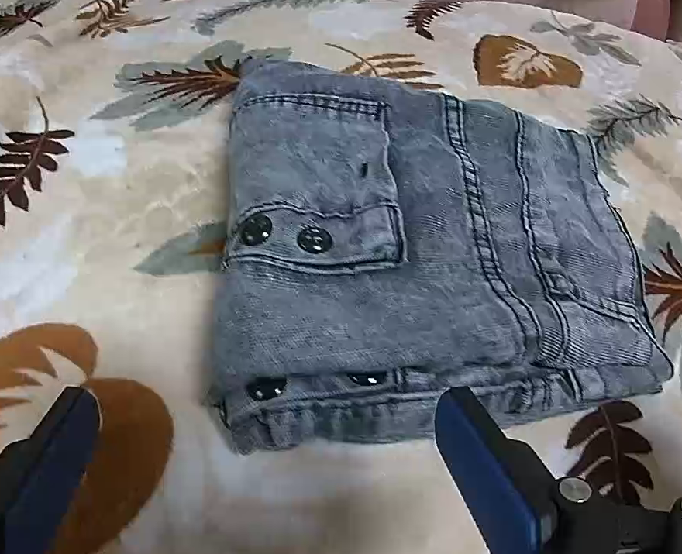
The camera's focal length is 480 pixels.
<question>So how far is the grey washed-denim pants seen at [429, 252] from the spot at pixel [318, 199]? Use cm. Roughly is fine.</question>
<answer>Roughly 5 cm.</answer>
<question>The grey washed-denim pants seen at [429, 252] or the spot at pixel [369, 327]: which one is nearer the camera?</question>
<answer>The spot at pixel [369, 327] is nearer.</answer>
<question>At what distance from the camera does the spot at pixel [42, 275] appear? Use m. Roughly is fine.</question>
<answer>It's 0.22 m away.</answer>
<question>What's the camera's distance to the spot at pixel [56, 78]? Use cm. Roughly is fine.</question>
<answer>32 cm, roughly.</answer>
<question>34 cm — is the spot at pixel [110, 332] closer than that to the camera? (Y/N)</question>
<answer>Y</answer>
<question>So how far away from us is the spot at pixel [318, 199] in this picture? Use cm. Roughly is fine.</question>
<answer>It's roughly 21 cm from the lens.</answer>
